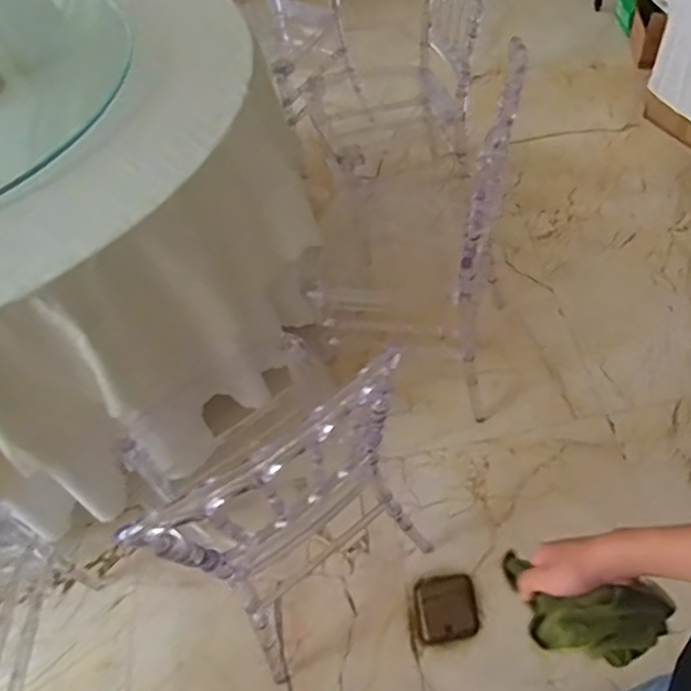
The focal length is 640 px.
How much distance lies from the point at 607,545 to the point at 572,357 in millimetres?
1490

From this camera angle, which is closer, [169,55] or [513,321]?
[169,55]

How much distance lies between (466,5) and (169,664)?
1833 mm

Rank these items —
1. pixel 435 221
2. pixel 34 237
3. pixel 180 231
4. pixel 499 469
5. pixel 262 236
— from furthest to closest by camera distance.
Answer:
1. pixel 435 221
2. pixel 499 469
3. pixel 262 236
4. pixel 180 231
5. pixel 34 237

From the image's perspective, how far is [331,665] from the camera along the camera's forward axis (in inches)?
61.93

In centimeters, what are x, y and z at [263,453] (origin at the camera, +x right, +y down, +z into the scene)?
(-9.0, 12.5, 79.3)

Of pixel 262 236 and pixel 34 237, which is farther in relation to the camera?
pixel 262 236

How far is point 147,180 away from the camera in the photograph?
52.29 inches

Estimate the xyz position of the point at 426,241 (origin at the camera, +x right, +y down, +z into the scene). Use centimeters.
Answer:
(25.6, -32.7, 197.3)

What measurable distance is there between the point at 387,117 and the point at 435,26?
64.1 cm

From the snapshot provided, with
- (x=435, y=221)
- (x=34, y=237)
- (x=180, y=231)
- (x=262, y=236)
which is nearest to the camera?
(x=34, y=237)

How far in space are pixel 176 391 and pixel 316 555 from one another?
1.791ft

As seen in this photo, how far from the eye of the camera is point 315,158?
2.49m

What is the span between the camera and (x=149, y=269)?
139.5 centimetres

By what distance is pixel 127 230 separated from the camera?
1.27 m

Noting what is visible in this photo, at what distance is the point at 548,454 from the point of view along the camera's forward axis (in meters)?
1.77

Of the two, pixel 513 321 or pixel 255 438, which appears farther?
pixel 513 321

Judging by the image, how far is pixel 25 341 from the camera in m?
1.25

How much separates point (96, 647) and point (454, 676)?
877 millimetres

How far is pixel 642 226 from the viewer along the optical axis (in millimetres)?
2259

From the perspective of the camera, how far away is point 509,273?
2.15 meters

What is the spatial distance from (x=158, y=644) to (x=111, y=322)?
0.80 m

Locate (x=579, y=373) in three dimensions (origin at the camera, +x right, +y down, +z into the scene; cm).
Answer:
(72.7, 8.6, 191.2)
